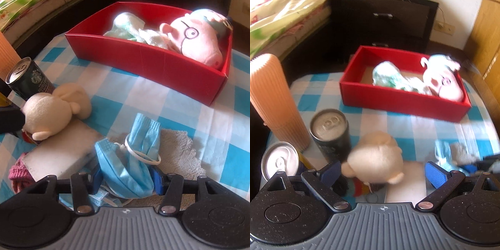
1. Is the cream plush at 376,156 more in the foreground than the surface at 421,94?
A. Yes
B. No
A
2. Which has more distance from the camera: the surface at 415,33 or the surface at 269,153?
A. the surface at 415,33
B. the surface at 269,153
A
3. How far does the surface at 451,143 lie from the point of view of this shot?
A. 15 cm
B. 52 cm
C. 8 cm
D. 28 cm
D
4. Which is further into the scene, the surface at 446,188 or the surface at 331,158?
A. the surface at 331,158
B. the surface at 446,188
A
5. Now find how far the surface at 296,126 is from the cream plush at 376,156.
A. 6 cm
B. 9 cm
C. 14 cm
C
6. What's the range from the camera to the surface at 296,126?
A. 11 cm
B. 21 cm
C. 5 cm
B
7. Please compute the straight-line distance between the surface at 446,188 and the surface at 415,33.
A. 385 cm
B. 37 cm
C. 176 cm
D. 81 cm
D
